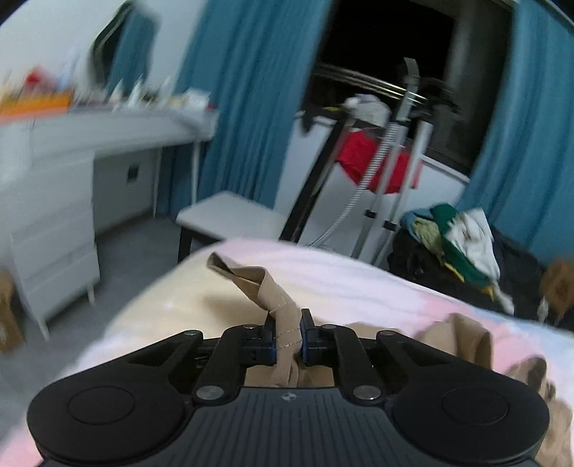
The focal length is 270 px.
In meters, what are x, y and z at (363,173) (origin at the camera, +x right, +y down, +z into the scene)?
(0.315, -0.319, 1.076)

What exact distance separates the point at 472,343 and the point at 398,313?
11.5 cm

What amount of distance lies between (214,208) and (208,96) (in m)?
0.867

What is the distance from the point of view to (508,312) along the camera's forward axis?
0.826 metres

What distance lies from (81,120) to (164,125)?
469mm

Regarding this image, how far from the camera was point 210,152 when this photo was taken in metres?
1.551

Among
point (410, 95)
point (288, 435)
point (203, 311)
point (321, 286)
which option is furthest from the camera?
point (410, 95)

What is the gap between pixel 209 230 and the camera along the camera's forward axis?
903 millimetres

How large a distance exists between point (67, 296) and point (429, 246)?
61.84 inches

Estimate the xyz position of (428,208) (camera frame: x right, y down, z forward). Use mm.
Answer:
(752, -218, 1302)

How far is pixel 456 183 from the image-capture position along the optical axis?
1328 millimetres

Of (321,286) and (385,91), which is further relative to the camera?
(385,91)

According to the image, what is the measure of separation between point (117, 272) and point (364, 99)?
2.056 metres

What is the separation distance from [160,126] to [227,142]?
54.4cm

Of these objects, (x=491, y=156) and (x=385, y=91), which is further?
(x=385, y=91)

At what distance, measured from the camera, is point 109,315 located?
36.52 inches

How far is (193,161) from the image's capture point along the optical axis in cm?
145.2

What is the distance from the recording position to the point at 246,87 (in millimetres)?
1361

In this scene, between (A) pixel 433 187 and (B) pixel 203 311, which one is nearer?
(B) pixel 203 311

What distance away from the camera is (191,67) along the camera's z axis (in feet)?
4.499

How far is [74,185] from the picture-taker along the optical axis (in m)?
0.655

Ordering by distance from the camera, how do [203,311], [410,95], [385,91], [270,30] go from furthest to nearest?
1. [385,91]
2. [270,30]
3. [410,95]
4. [203,311]

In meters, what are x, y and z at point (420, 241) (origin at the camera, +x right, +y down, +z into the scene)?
(0.634, -0.036, 1.189)
